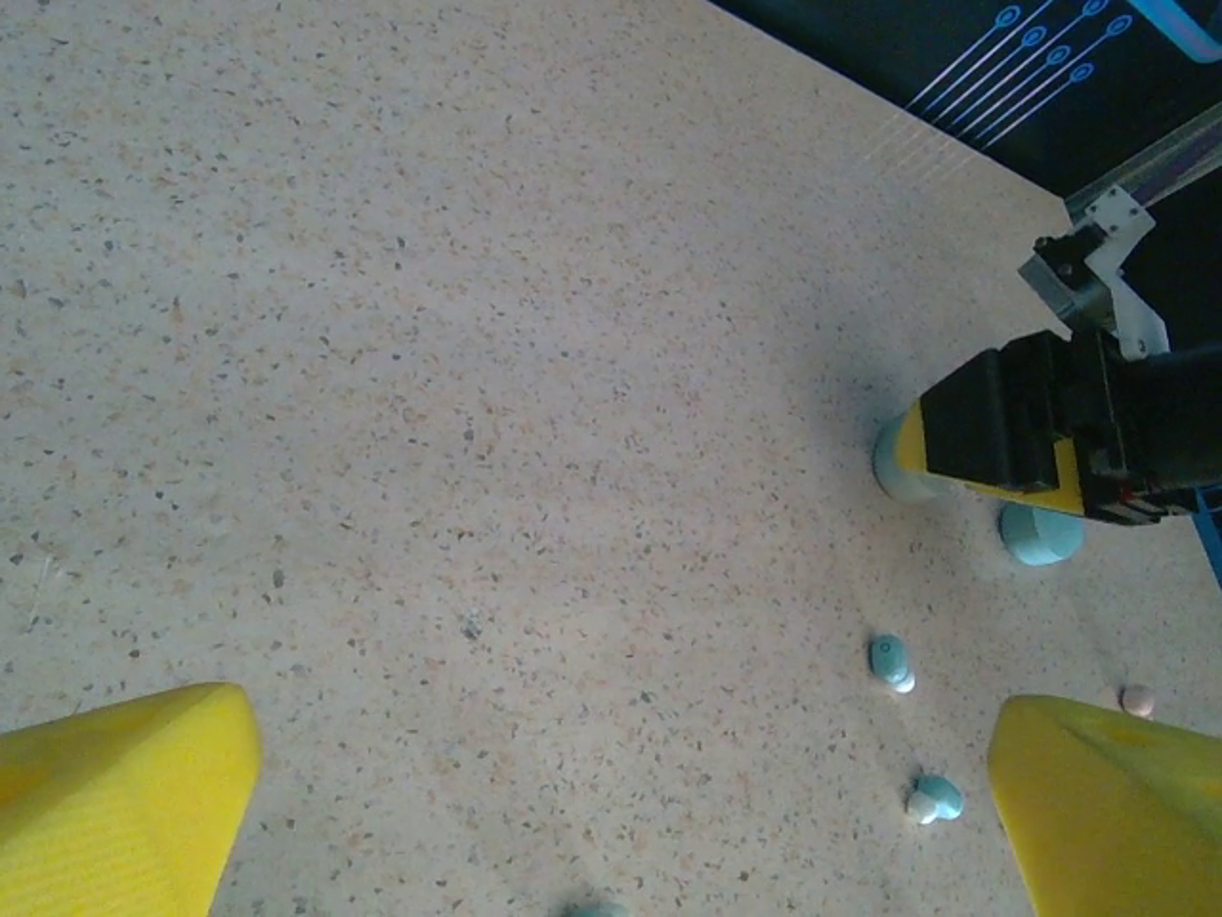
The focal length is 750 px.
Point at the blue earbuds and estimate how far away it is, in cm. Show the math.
Position in the image: (892, 660)
Edges: (890, 635), (890, 688)
Span in the image = 688 - 635 = 53 px
Actual span ≈ 2.4 cm
Distance = focal length · actual span / span in the image = 750 · 2.4 / 53 = 34.0 cm
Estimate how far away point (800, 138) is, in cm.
50.0
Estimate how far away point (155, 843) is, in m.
0.075
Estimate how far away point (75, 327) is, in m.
0.222
